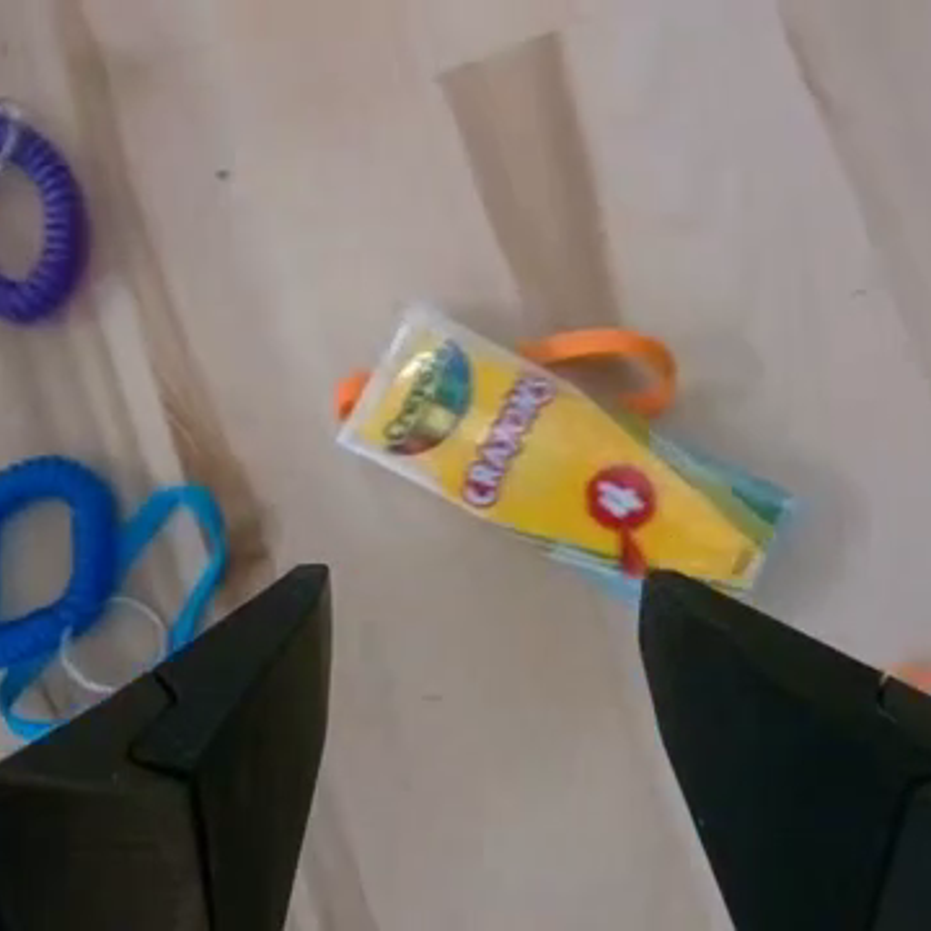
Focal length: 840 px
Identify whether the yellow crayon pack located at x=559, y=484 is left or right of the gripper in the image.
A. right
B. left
A
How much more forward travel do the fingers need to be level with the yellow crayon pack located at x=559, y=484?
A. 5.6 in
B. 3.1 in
B
